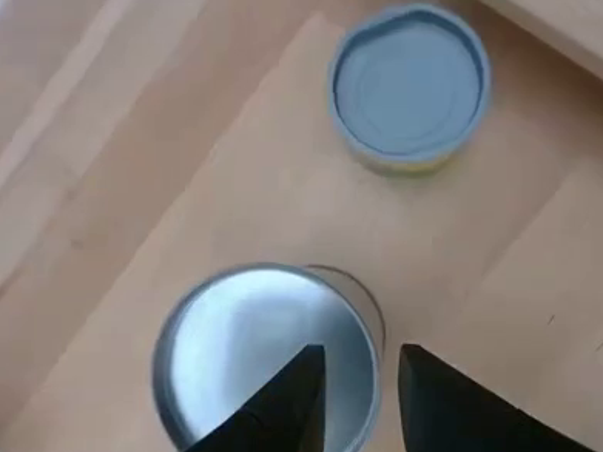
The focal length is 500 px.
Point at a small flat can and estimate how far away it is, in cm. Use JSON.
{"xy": [409, 84], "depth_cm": 20.7}
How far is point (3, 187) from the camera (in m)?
0.26
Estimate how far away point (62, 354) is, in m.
0.25
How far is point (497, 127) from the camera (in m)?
0.23
